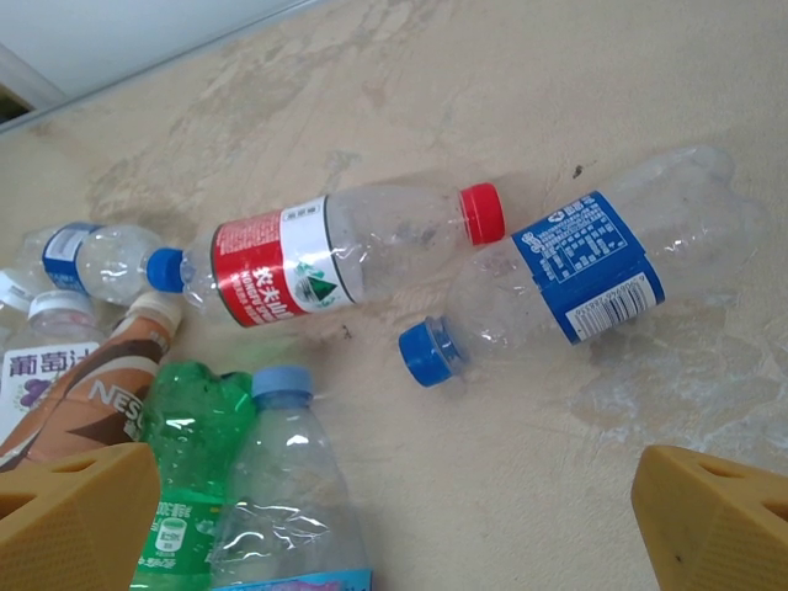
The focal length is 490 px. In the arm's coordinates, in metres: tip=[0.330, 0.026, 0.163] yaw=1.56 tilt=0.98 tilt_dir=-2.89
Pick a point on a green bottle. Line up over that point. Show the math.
Green bottle: pixel (185, 456)
Spot straight below the gripper: (517, 506)
Gap right in the picture: about -0.151 m
Gap up in the picture: about 0.022 m
Picture right, in the arm's axes = (cos(yaw), sin(yaw)) = (cos(1.56), sin(1.56)) = (0.011, 1.000)
Picture up, in the arm's axes = (-sin(yaw), cos(yaw)) = (-1.000, 0.011)
Move = gap right * picture right + gap up * picture up = -0.151 * (0.011, 1.000) + 0.022 * (-1.000, 0.011) = (-0.024, -0.151) m
Target = tip + move = (0.330, 0.026) + (-0.024, -0.151) = (0.306, -0.125) m
Length of the move = sqrt((-0.024)^2 + (-0.151)^2) = 0.153 m
Lined up already (within 0.02 m)? 0.153 >= 0.02, so no
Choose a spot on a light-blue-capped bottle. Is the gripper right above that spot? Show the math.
Light-blue-capped bottle: pixel (289, 493)
Spot straight below the gripper: (517, 506)
Gap right in the picture: about -0.095 m
Gap up in the picture: about 0.005 m
Picture right, in the arm's axes = (cos(yaw), sin(yaw)) = (cos(1.56), sin(1.56)) = (0.011, 1.000)
Picture up, in the arm's axes = (-sin(yaw), cos(yaw)) = (-1.000, 0.011)
Move = gap right * picture right + gap up * picture up = -0.095 * (0.011, 1.000) + 0.005 * (-1.000, 0.011) = (-0.006, -0.095) m
Target = tip + move = (0.330, 0.026) + (-0.006, -0.095) = (0.324, -0.069) m
Length of the move = sqrt((-0.006)^2 + (-0.095)^2) = 0.095 m
Lined up (within 0.02 m)? 0.095 >= 0.02, so no
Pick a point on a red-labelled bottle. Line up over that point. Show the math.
Red-labelled bottle: pixel (320, 253)
Spot straight below the gripper: (517, 506)
Gap right in the picture: about -0.074 m
Gap up in the picture: about 0.115 m
Picture right, in the arm's axes = (cos(yaw), sin(yaw)) = (cos(1.56), sin(1.56)) = (0.011, 1.000)
Picture up, in the arm's axes = (-sin(yaw), cos(yaw)) = (-1.000, 0.011)
Move = gap right * picture right + gap up * picture up = -0.074 * (0.011, 1.000) + 0.115 * (-1.000, 0.011) = (-0.116, -0.073) m
Target = tip + move = (0.330, 0.026) + (-0.116, -0.073) = (0.214, -0.047) m
Length of the move = sqrt((-0.116)^2 + (-0.073)^2) = 0.137 m
Lined up already (within 0.02 m)? 0.137 >= 0.02, so no
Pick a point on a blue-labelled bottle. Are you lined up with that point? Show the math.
Blue-labelled bottle: pixel (591, 265)
Spot straight below the gripper: (517, 506)
Gap right in the picture: about 0.048 m
Gap up in the picture: about 0.085 m
Picture right, in the arm's axes = (cos(yaw), sin(yaw)) = (cos(1.56), sin(1.56)) = (0.011, 1.000)
Picture up, in the arm's axes = (-sin(yaw), cos(yaw)) = (-1.000, 0.011)
Move = gap right * picture right + gap up * picture up = 0.048 * (0.011, 1.000) + 0.085 * (-1.000, 0.011) = (-0.084, 0.049) m
Target = tip + move = (0.330, 0.026) + (-0.084, 0.049) = (0.246, 0.075) m
Length of the move = sqrt((-0.084)^2 + 0.049^2) = 0.097 m
Lined up (within 0.02 m)? 0.097 >= 0.02, so no
